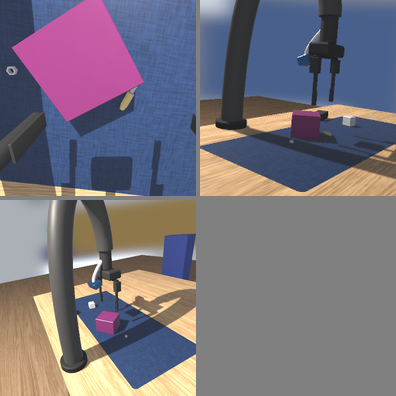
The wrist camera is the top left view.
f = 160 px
Point column 54, row 83 is at a depth of 0.144 metres.
The depth of the nut at pixel column 10, row 71 is 0.209 metres.
The distance from the camera to the plug at pixel column 127, row 99 minus the distance to the box at pixel column 79, row 59 comes out to 0.061 metres.
The range from the camera to point column 41, row 86 is 0.146 metres.
